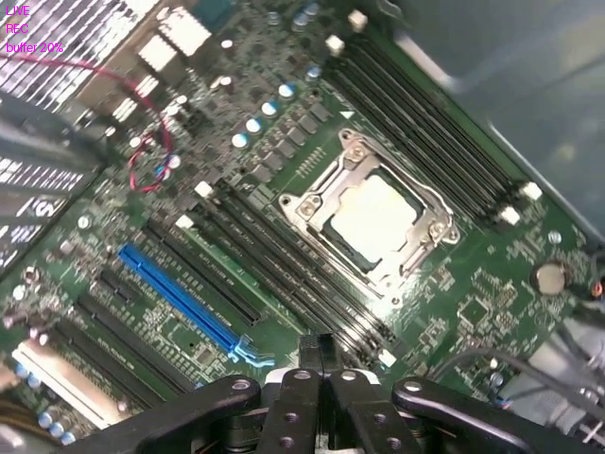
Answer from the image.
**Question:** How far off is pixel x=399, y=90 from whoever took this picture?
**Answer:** 23.2 centimetres

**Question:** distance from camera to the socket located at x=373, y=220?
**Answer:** 23.0 centimetres

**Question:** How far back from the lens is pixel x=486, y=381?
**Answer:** 24.4 centimetres

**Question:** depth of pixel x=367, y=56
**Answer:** 23.1 centimetres

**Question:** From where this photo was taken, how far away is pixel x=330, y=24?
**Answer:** 23.2 centimetres

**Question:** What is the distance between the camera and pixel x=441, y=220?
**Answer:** 23.7 centimetres

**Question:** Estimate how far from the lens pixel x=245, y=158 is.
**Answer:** 23.2 centimetres

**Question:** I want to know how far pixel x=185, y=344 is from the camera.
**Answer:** 23.4 centimetres

